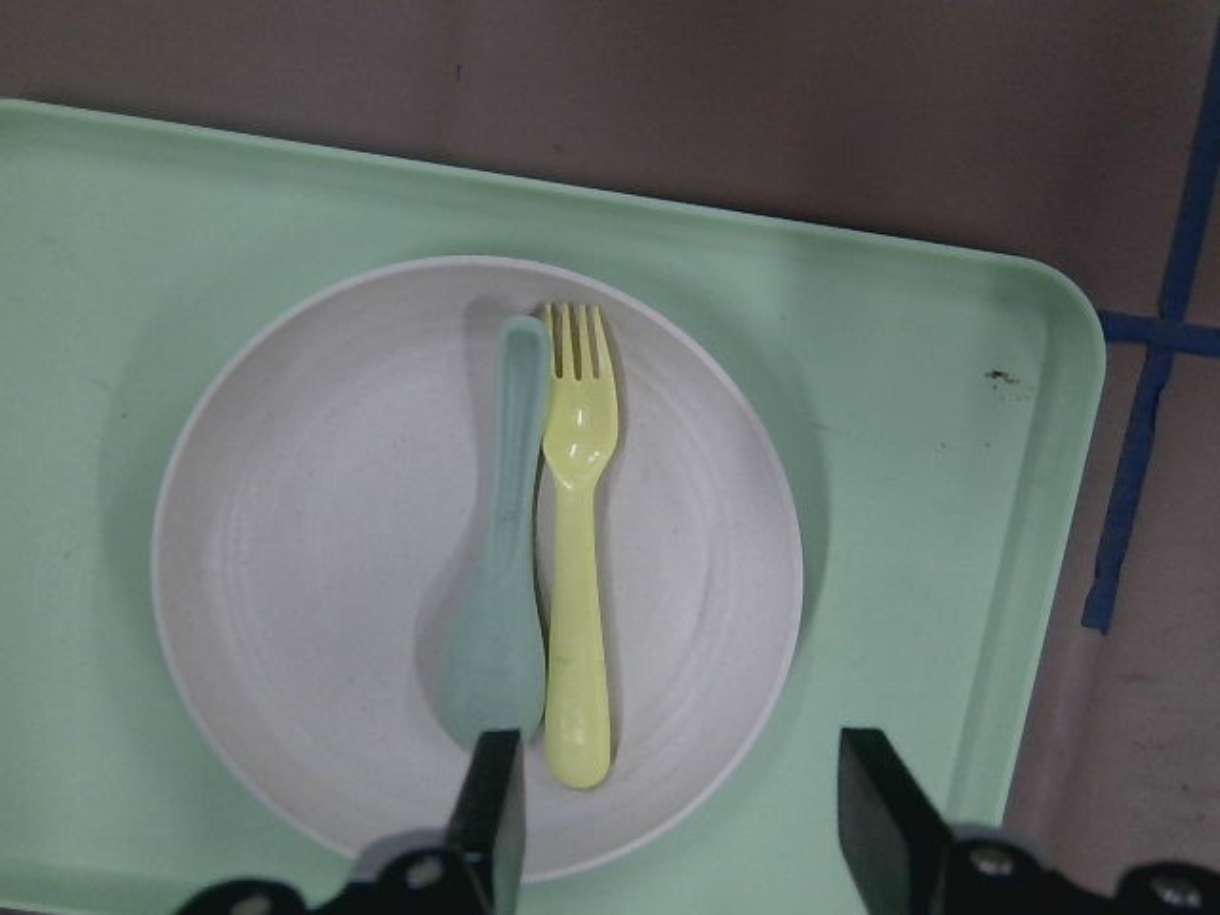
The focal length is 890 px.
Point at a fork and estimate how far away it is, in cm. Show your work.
Pixel: (582, 418)
Opposite edges: (580, 305), (580, 786)
Span in the image = 786 − 305 = 481 px
Real span ≈ 16.2 cm
Depth = focal length × real span ÷ span in the image = 890 × 16.2 ÷ 481 = 30.0 cm
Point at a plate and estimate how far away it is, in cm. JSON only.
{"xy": [319, 528], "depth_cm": 29.4}
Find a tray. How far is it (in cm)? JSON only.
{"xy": [921, 380], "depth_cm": 29.7}
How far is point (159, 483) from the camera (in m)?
0.293
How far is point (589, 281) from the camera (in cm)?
26.9
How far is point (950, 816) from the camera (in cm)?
31.9
